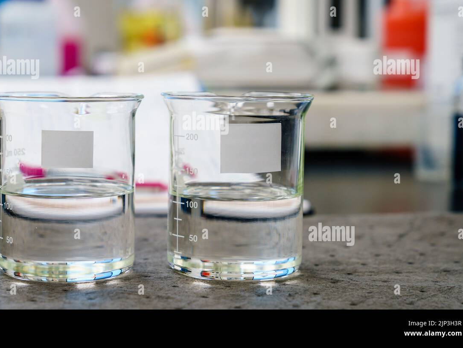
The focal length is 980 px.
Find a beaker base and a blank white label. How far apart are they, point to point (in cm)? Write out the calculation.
Beaker base: at (65, 269), depth ~ 48.7 cm
Blank white label: at (251, 148), depth ~ 49.1 cm
Difference across the image ~ 11.1 cm
Depth difference = 49.1 - 48.7 = 0.4 cm
Straight-line distance = sqrt(difference across the image**2 + depth difference**2) = sqrt(11.1**2 + 0.4**2) = 11.1 cm
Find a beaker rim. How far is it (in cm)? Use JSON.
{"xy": [65, 96], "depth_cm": 48.9}
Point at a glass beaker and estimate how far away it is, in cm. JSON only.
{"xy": [66, 185], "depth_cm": 49.9}
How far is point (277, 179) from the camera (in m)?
0.500
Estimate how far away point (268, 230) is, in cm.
49.0
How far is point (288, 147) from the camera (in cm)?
50.1
